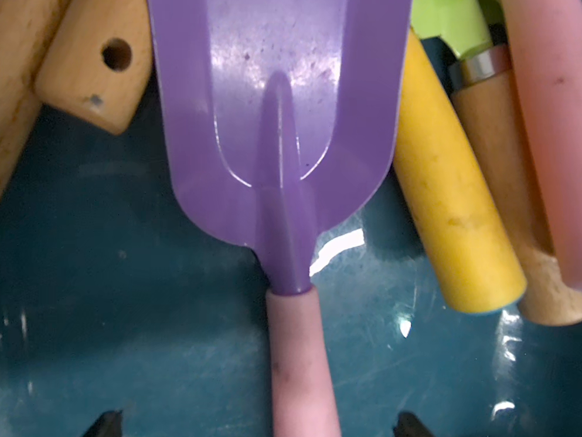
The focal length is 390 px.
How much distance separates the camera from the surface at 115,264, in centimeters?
12.4 cm

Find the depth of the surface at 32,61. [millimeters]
85 mm

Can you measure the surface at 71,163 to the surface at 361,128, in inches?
3.4 in

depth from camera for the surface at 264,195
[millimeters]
116 mm

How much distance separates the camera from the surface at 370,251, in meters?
0.153 m

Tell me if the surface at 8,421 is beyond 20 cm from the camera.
nope

